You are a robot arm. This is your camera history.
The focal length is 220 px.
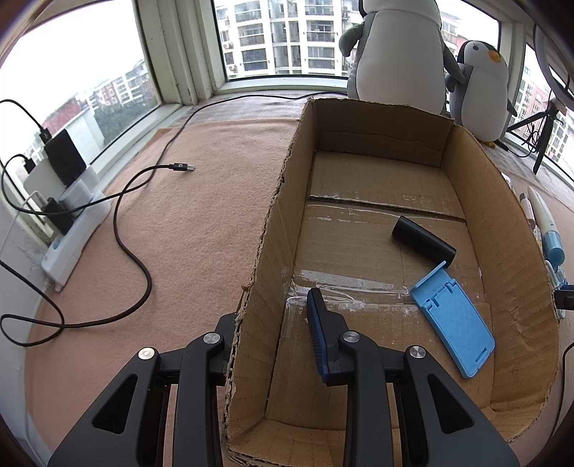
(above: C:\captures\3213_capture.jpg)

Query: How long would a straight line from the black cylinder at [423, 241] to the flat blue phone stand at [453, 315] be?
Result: 0.056 m or so.
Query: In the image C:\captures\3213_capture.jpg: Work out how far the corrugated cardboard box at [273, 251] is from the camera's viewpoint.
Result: Looks like 0.099 m.
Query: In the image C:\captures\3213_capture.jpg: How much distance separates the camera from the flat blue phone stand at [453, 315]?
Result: About 0.103 m.
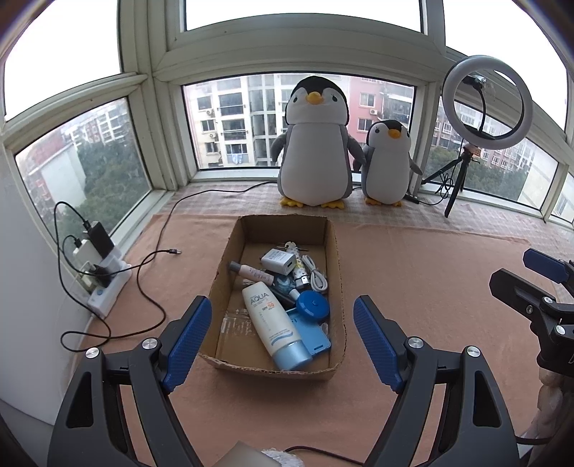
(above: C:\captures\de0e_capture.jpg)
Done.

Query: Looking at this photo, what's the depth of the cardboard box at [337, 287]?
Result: Approximately 0.290 m.
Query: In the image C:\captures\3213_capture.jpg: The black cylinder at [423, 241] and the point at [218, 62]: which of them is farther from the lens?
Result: The point at [218, 62] is further.
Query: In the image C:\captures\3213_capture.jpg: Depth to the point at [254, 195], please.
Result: It's 0.196 m away.
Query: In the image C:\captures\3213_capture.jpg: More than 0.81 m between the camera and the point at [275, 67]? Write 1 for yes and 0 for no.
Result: 0
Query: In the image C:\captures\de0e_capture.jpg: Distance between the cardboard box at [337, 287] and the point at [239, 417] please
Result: Around 0.219 m.
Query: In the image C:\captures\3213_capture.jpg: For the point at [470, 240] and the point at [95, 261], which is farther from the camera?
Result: It's the point at [95, 261].
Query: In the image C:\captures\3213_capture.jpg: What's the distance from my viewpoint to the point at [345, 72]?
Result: Approximately 0.361 m.
